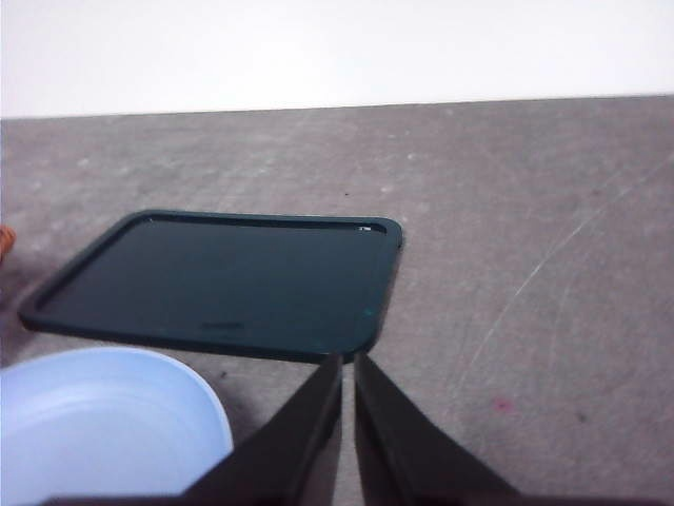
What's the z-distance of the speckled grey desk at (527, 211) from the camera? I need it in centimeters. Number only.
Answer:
40.8
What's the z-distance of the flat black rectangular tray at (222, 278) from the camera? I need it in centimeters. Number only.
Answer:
35.6
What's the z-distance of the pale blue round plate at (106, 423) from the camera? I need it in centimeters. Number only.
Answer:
26.1
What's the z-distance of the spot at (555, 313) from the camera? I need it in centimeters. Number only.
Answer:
30.1
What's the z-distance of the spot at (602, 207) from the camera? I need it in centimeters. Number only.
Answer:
40.3
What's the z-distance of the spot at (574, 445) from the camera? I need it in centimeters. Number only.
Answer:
22.5
